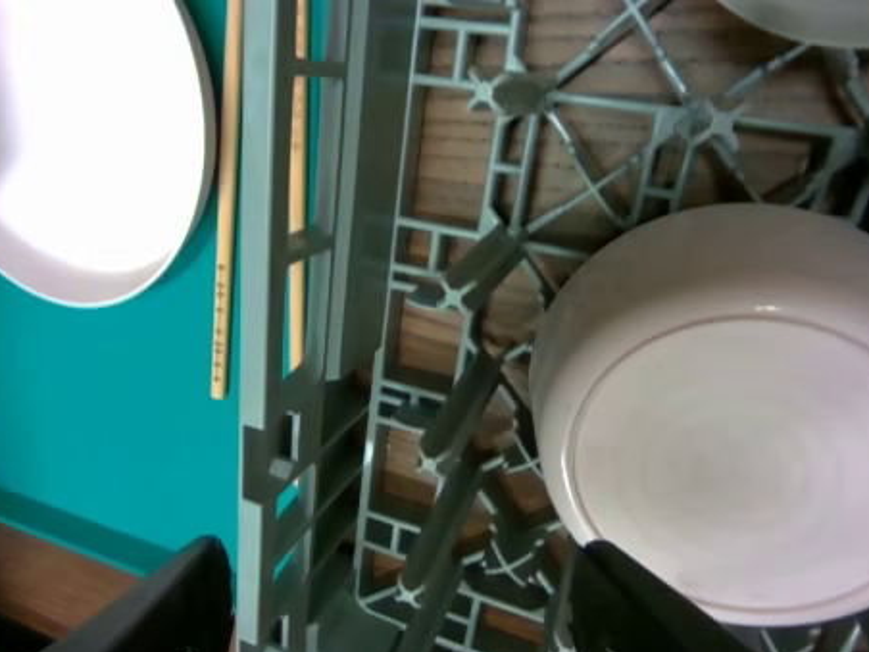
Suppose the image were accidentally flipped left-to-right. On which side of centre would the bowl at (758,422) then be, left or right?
left
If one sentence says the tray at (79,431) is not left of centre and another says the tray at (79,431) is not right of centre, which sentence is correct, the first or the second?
the second
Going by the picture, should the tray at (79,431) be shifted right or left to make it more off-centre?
left
